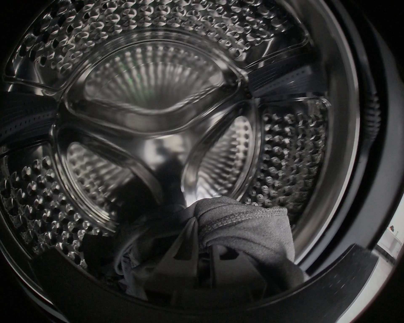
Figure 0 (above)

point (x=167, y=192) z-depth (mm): 201
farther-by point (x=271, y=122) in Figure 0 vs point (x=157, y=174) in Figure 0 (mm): 54
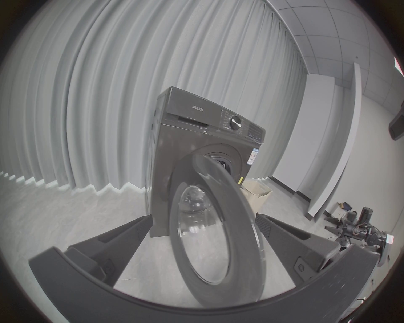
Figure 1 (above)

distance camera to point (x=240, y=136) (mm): 509
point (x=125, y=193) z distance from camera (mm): 850
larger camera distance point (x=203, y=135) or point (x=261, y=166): point (x=261, y=166)
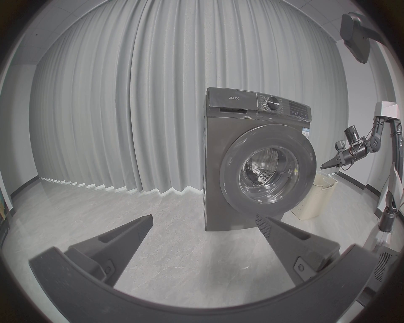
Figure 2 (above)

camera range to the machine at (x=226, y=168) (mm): 476
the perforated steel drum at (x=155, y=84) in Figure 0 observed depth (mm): 166
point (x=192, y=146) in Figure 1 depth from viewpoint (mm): 422
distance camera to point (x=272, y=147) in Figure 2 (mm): 477
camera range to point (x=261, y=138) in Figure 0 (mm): 279
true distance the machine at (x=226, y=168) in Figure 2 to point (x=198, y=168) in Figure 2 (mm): 603
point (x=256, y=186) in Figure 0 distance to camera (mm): 289
